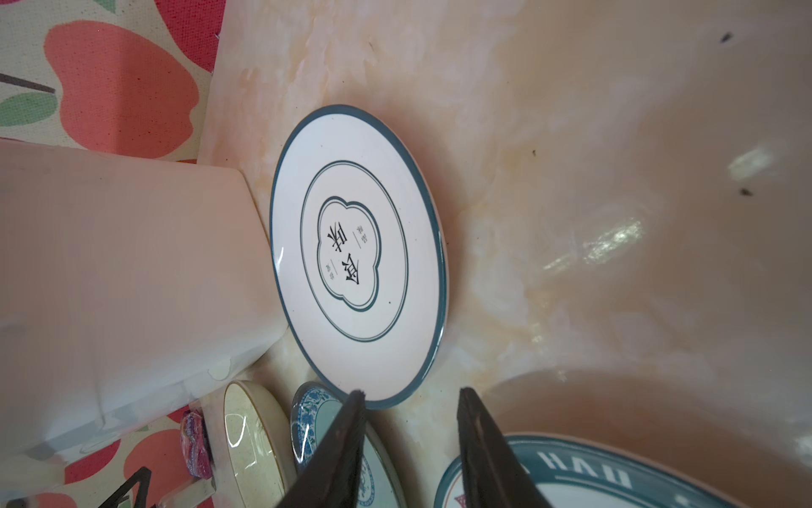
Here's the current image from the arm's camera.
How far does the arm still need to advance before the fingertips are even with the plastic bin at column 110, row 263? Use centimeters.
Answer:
9.9 centimeters from the fingertips.
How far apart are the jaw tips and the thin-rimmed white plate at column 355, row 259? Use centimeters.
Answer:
I estimate 11.6 centimeters.
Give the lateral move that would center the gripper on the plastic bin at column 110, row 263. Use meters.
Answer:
Roughly 0.197 meters left.
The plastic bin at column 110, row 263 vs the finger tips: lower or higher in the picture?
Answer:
In the picture, the plastic bin at column 110, row 263 appears higher than the finger tips.
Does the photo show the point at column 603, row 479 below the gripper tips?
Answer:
Yes.
